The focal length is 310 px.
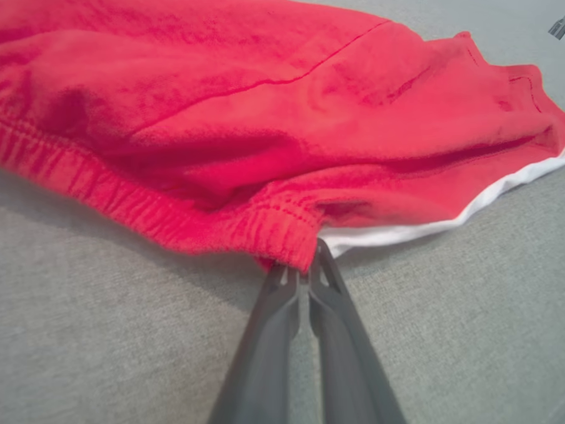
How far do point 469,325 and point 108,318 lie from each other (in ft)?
0.50

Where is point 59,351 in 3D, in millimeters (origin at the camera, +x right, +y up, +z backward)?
(-70, -44, -99)

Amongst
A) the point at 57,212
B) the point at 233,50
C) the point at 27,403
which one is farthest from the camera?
the point at 233,50

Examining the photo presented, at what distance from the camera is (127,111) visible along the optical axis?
10.1 centimetres

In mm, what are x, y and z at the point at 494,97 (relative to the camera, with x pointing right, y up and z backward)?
(157, 86, -215)

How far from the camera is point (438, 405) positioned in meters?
0.12

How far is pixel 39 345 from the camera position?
0.10 meters

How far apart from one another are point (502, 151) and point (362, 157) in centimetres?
12.1

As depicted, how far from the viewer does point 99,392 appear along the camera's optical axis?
0.10 metres

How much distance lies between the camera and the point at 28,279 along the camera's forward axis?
0.11 meters

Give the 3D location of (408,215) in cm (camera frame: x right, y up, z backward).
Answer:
(5.6, -0.1, -13.2)

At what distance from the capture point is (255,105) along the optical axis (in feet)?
0.39

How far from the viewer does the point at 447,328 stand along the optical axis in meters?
0.13

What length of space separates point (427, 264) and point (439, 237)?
1.9 centimetres

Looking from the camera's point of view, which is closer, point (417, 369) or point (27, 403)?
point (27, 403)

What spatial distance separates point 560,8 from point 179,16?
1381mm

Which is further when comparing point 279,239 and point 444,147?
point 444,147

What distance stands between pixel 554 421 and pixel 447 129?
0.16 meters

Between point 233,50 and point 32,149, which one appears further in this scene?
point 233,50

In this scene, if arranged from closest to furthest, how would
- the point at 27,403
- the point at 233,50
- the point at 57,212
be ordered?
1. the point at 27,403
2. the point at 57,212
3. the point at 233,50

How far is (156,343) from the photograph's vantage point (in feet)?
0.35

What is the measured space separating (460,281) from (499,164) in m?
0.09

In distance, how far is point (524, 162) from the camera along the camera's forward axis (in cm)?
18.6
